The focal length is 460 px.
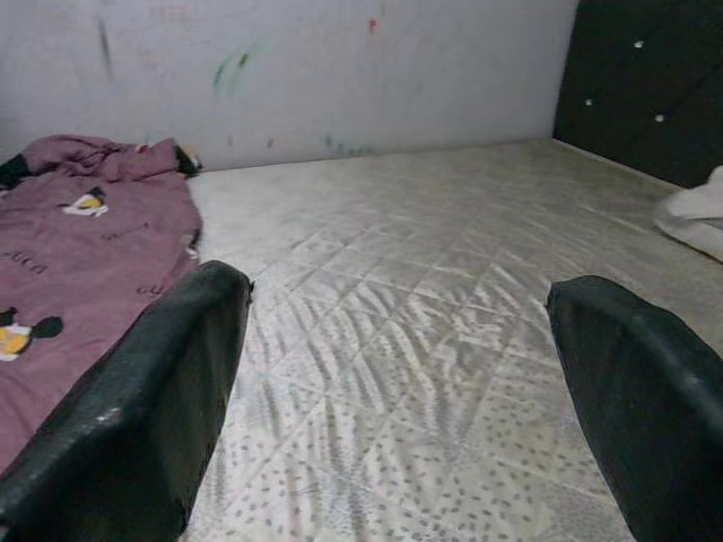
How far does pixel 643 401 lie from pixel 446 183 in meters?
1.238

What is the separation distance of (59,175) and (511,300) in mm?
1106

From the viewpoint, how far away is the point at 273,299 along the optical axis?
0.789 meters

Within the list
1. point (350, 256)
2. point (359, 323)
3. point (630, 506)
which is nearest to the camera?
point (630, 506)

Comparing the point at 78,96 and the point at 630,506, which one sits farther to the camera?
the point at 78,96

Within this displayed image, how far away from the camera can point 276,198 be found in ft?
3.850

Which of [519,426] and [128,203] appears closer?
[519,426]

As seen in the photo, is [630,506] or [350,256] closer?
[630,506]

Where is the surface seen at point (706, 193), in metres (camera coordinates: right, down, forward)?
(0.697, -0.142, 0.933)

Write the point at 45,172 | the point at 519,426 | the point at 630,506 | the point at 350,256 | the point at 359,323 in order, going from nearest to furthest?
the point at 630,506, the point at 519,426, the point at 359,323, the point at 350,256, the point at 45,172

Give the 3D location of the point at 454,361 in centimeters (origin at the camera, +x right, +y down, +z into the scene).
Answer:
(13.1, 14.0, 65.6)

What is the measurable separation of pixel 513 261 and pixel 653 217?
1.373ft

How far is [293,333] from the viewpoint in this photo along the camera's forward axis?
710 millimetres

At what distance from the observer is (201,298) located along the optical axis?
7.7 centimetres

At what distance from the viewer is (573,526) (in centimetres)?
45.4

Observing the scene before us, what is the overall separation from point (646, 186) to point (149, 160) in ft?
4.409

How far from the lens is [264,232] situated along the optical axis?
3.309ft

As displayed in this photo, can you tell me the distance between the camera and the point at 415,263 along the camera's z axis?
0.893m

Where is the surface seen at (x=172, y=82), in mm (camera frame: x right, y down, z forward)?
(-515, -489, 1241)

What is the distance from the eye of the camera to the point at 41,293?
0.769 m

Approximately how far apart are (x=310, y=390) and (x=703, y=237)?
84.6cm

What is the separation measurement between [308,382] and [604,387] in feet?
1.865

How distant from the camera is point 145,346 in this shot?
0.210 feet
